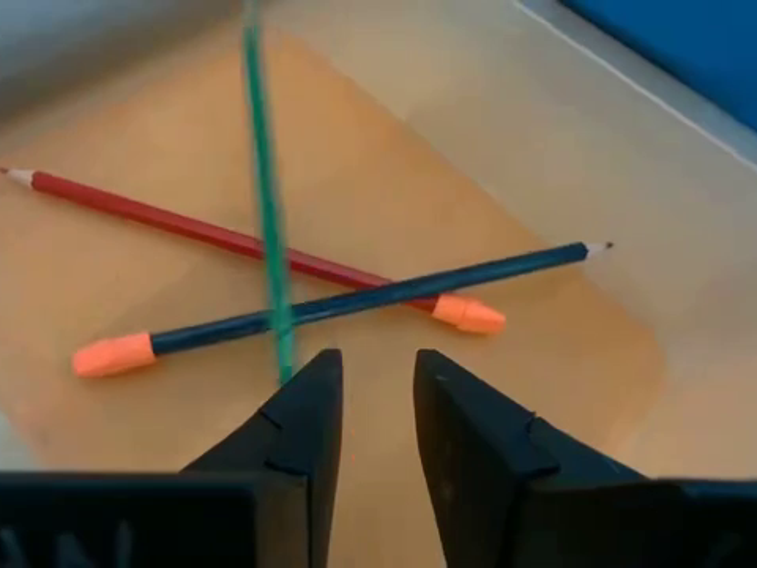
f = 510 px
the red pencil @ [453, 308] lateral displacement: Right by 32 millimetres
